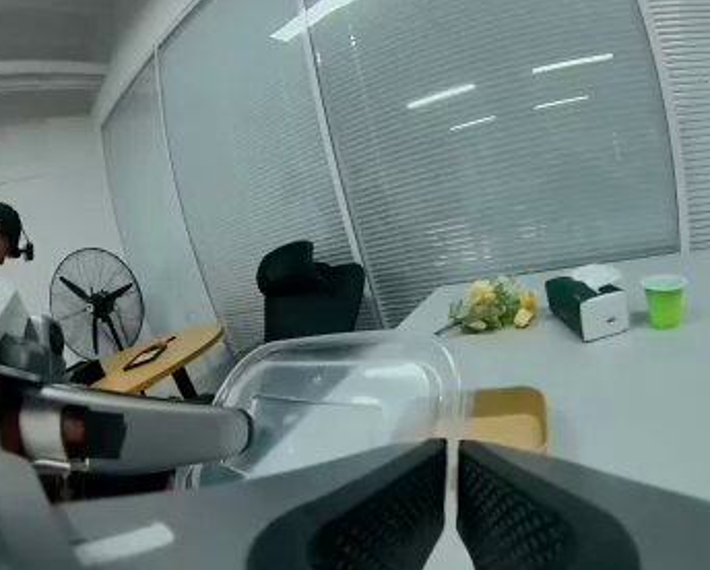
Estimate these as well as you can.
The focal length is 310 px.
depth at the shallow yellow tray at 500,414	322 millimetres
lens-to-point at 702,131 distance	454 millimetres
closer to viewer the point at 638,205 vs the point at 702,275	the point at 702,275
